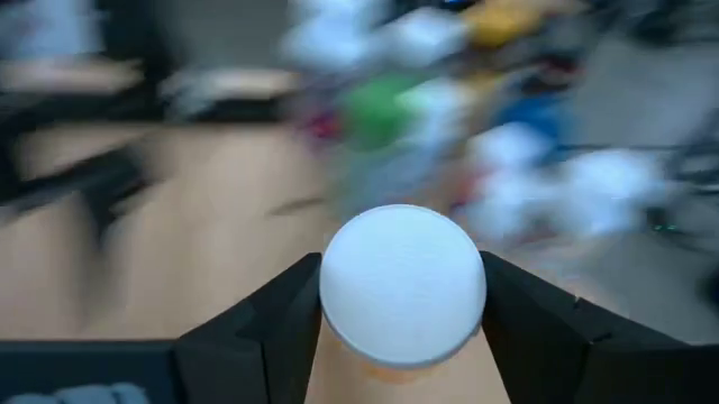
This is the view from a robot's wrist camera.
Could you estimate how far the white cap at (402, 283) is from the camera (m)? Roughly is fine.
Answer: 0.10 m or so.
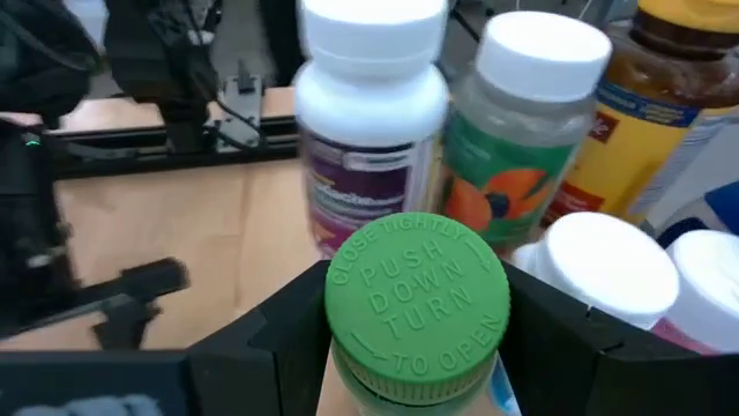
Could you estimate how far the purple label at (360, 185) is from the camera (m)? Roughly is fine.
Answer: 0.15 m or so.
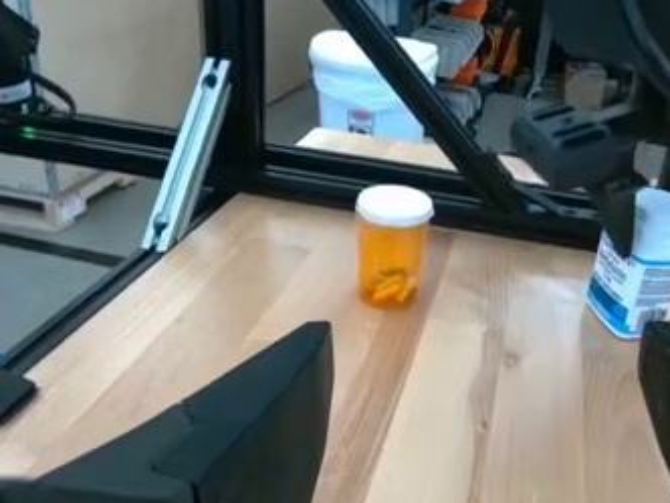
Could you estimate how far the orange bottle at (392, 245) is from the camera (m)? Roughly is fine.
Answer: 0.38 m or so.
